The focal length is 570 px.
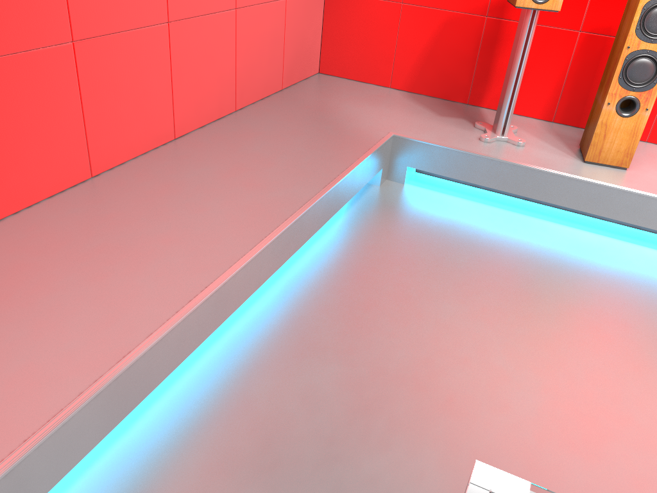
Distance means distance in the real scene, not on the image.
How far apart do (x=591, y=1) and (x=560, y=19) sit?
0.54 feet

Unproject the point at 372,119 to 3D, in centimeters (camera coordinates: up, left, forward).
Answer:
(68, -24, 305)

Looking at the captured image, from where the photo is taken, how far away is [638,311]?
217 cm

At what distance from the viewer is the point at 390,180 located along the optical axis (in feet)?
9.83

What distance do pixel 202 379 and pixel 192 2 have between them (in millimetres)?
1614

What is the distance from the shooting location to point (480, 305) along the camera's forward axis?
2.11 metres

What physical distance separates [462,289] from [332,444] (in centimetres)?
92

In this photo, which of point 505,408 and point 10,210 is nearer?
point 505,408

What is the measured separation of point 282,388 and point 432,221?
1275 mm

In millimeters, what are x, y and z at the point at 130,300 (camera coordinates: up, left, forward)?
(-149, 543, 1561)

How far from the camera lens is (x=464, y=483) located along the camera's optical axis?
1.45 m

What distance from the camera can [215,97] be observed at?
9.04ft

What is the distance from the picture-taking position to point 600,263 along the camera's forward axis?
96.5 inches

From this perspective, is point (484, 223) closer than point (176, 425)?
No

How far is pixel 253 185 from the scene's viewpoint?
2.24 metres

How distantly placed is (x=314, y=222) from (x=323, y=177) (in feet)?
0.79

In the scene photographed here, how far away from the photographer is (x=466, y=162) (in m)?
2.78

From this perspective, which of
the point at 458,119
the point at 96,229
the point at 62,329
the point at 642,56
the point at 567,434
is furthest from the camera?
the point at 458,119

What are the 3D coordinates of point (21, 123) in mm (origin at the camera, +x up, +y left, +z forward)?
(393, 983, 1822)

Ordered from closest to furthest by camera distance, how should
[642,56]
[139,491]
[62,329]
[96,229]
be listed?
[139,491]
[62,329]
[96,229]
[642,56]

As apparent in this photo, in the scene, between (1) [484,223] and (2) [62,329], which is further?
(1) [484,223]

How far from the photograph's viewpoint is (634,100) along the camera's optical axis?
8.43ft

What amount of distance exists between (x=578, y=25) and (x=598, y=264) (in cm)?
137
